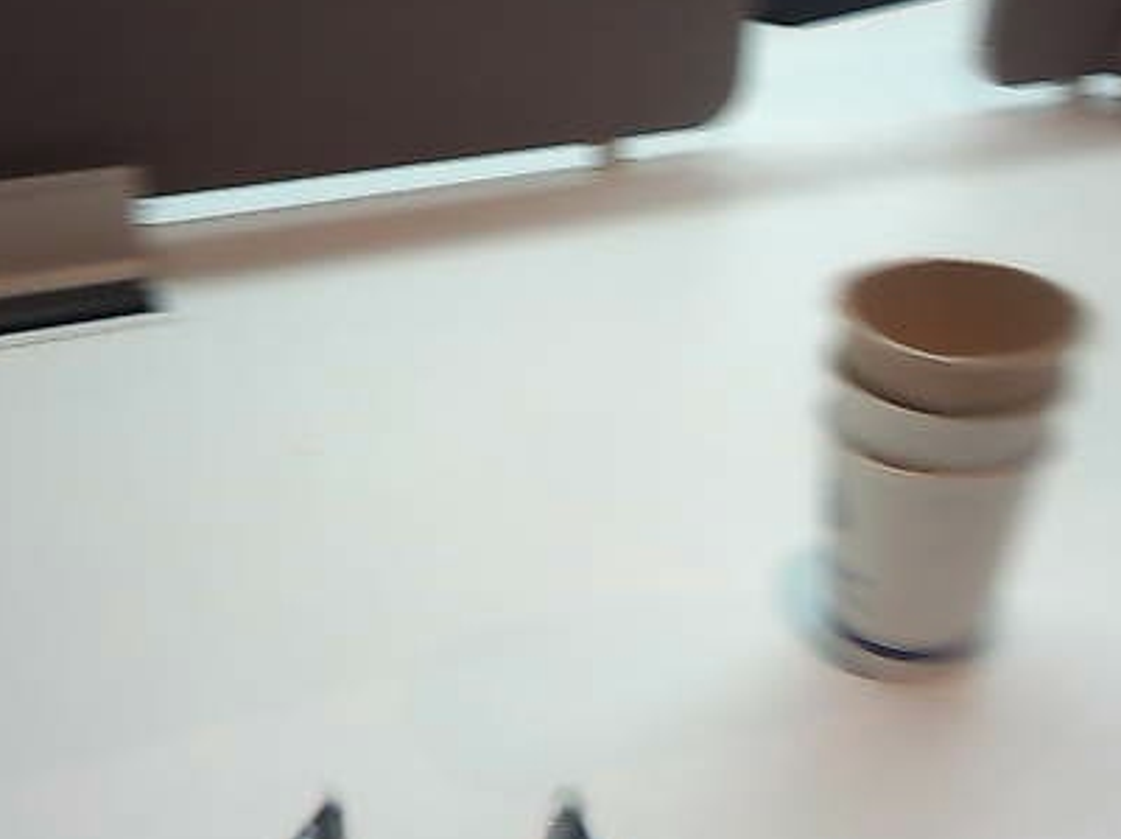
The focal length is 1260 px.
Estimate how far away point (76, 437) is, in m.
0.568
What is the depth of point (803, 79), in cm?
112.0
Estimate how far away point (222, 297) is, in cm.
70.8
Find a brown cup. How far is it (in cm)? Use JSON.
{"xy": [991, 328], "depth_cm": 40.4}
